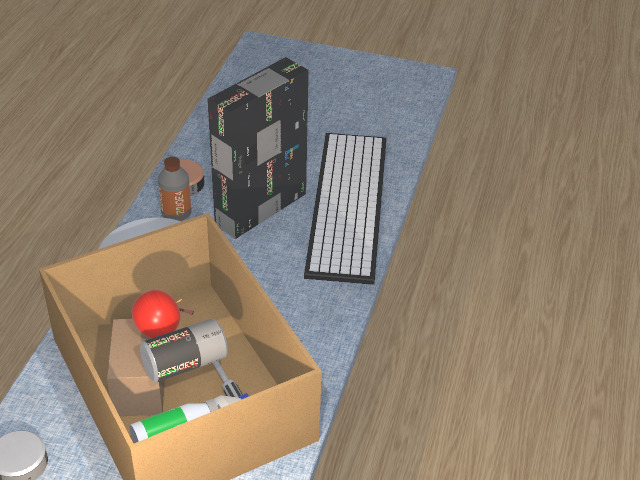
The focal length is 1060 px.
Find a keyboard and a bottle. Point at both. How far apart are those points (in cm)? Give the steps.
Keyboard: pixel (347, 210), depth ~ 206.7 cm
Bottle: pixel (174, 190), depth ~ 199.9 cm
Offset in the image plane ~ 33.1 cm
Depth offset = 206.7 - 199.9 = 6.8 cm
Distance = sqrt(offset in the image plane**2 + depth offset**2) = sqrt(33.1**2 + 6.8**2) = 33.8 cm
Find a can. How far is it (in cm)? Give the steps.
Pixel: (183, 350)
Opposite edges: (143, 363), (224, 336)
Size in pixels = sqrt((224 - 143)**2 + (363 - 336)**2) = 85 px
Physical size ~ 13.0 cm
Depth = focal length * physical size / size in pixels = 1060 * 13.0 / 85 = 162.1 cm
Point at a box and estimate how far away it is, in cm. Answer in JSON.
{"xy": [259, 146], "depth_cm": 192.7}
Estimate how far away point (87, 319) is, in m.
1.82
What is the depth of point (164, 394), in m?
1.73
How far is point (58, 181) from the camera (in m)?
3.15
